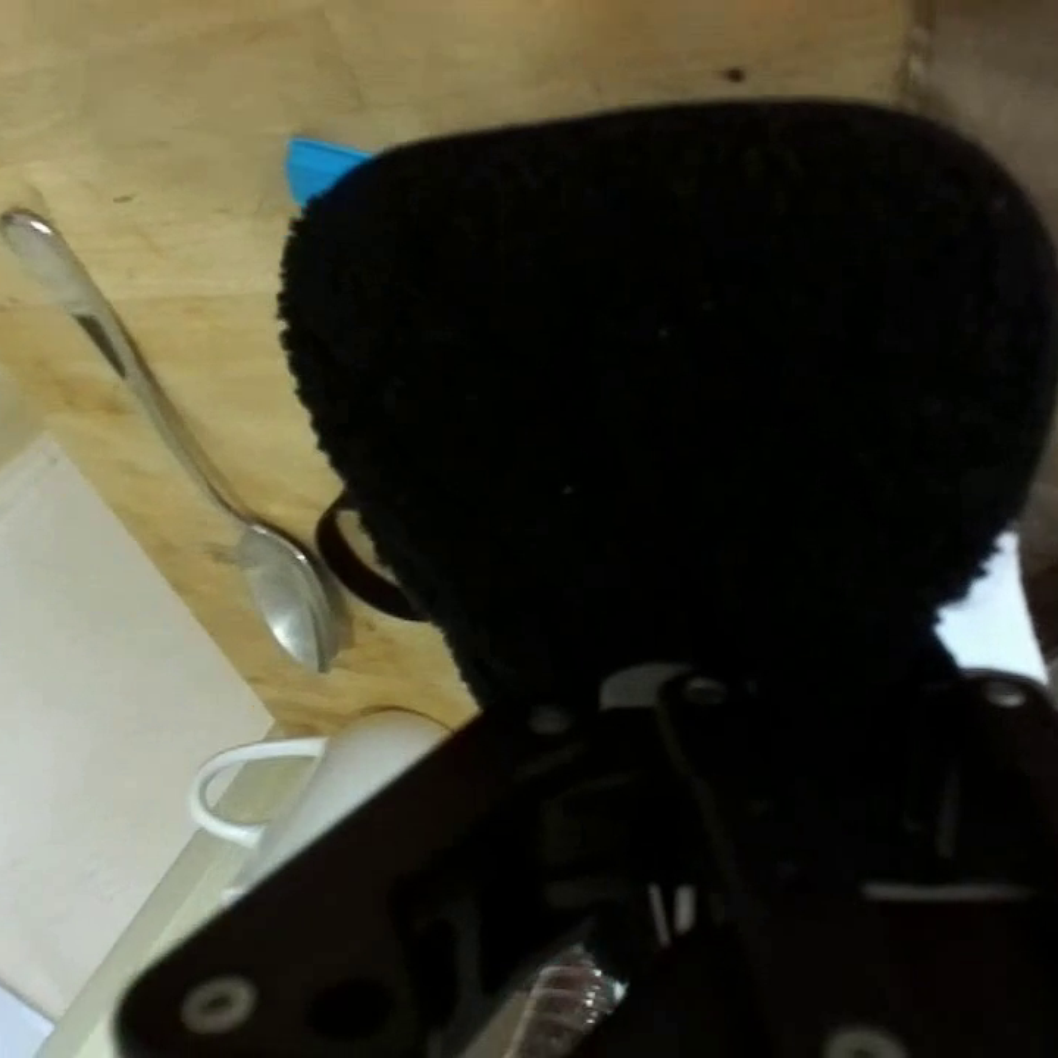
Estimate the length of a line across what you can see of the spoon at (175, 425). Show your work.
Real span ≈ 19.1 cm
Endpoints: (28, 210), (333, 657)
Apparent span = √((333 - 28)² + (657 - 210)²) = 541 px
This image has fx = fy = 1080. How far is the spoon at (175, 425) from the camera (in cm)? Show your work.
Distance = focal length · real span / apparent span = 1080 · 19.1 / 541 = 38.1 cm
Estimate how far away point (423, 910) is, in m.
0.094
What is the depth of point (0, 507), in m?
1.668
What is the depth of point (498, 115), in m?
0.244
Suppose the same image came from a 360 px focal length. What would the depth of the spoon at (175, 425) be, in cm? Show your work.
Distance = focal length · real span / apparent span = 360 · 19.1 / 541 = 12.7 cm
